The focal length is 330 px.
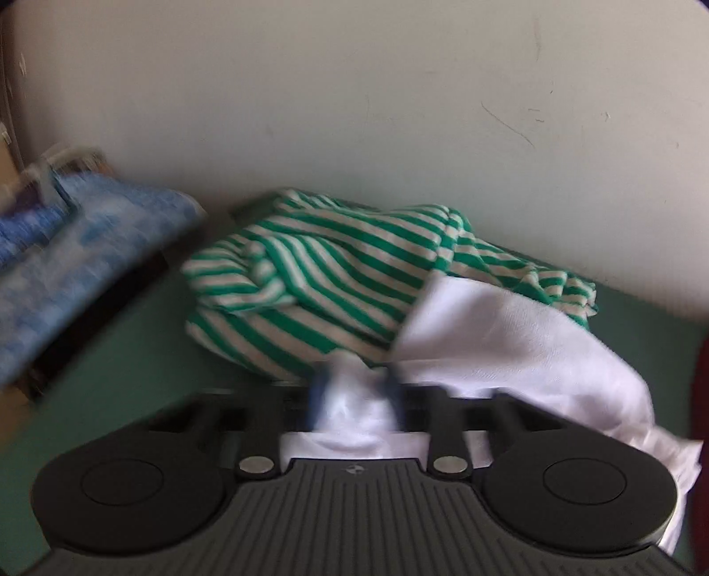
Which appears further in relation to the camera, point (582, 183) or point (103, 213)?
point (103, 213)

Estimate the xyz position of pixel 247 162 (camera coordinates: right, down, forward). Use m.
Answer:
(-0.156, -0.181, 0.414)

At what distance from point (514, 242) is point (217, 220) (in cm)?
45.6

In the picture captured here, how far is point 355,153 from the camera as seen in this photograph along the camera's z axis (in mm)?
345

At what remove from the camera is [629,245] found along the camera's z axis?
25.8 cm

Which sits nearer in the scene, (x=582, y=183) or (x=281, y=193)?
(x=582, y=183)

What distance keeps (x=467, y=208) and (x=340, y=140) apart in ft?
0.522

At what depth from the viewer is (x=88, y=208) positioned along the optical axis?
432 millimetres

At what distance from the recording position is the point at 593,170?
238 millimetres

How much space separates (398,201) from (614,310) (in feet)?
0.949

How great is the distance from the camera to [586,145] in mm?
228

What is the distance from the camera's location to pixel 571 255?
30.2 cm

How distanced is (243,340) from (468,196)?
0.258 m

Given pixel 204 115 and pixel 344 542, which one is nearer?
pixel 344 542

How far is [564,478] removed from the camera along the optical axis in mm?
48

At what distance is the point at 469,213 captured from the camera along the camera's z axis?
0.334 meters

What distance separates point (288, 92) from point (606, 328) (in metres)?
0.443

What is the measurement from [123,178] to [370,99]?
595mm

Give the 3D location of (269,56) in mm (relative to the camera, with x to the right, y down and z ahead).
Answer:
(-104, -272, 298)

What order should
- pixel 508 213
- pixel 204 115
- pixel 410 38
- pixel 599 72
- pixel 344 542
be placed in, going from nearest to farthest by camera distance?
pixel 344 542 → pixel 599 72 → pixel 410 38 → pixel 508 213 → pixel 204 115

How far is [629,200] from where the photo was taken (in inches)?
9.17

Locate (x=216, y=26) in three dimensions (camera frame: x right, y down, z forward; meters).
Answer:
(-0.179, -0.335, 0.283)

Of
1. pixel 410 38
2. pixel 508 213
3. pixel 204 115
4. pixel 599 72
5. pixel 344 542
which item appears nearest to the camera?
pixel 344 542
